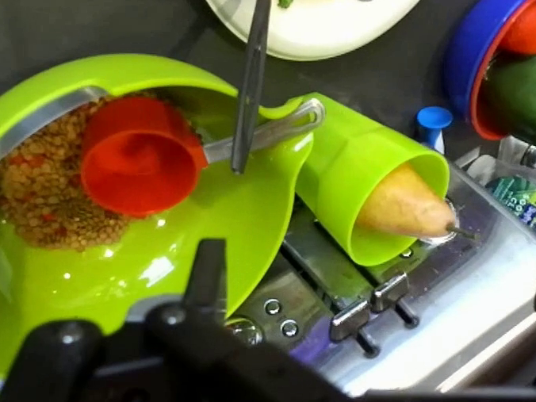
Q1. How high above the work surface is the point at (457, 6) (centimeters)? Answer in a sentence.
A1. Measured up from the work surface, the point at (457, 6) is at 0.0cm.

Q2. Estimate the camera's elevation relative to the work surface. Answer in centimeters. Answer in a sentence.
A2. The camera is 29.4cm above the work surface.

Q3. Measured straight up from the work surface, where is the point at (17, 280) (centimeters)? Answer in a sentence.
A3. Measured up from the work surface, the point at (17, 280) is at 3.2cm.

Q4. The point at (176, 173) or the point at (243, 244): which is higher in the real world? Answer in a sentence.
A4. Of the point at (176, 173) and the point at (243, 244), the point at (243, 244) is higher.

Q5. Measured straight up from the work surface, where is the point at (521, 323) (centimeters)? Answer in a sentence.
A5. Relative to the work surface, the height of the point at (521, 323) is 18.7cm.

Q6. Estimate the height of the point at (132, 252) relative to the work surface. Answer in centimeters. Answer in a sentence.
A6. Relative to the work surface, the height of the point at (132, 252) is 3.1cm.

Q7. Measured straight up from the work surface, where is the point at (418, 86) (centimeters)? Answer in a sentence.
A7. Relative to the work surface, the height of the point at (418, 86) is 0.0cm.

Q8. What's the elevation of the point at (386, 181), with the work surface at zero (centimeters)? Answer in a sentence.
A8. Measured up from the work surface, the point at (386, 181) is at 10.3cm.

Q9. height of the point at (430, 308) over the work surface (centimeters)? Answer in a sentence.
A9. The point at (430, 308) is 14.8cm above the work surface.

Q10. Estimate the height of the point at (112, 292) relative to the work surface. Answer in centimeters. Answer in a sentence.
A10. Measured up from the work surface, the point at (112, 292) is at 4.6cm.

